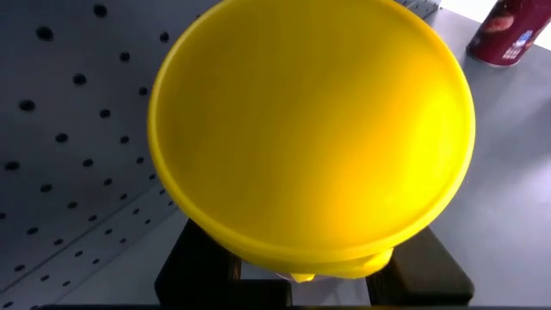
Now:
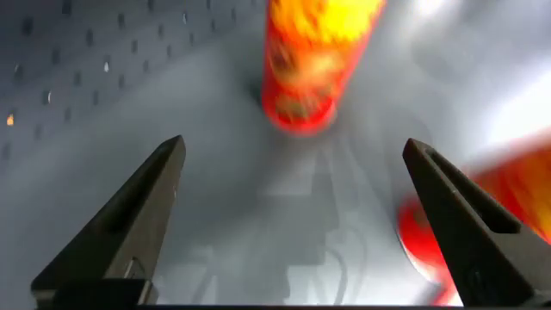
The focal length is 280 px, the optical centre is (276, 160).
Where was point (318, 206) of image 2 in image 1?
out of view
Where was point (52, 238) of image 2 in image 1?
out of view
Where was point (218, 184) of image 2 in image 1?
out of view
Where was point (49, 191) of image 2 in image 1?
out of view
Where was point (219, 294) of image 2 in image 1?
out of view
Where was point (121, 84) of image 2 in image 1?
[117, 244]
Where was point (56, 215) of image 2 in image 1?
out of view
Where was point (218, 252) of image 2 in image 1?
out of view
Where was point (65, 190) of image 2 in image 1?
out of view
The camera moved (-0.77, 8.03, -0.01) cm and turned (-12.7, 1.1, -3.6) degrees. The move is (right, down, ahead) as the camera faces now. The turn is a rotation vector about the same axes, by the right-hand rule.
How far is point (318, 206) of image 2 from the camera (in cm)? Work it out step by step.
In image 1: out of view, so can't triangulate
Depth ≈ 22.1 cm
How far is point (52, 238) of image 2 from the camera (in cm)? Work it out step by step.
In image 1: out of view, so can't triangulate
Depth ≈ 20.9 cm
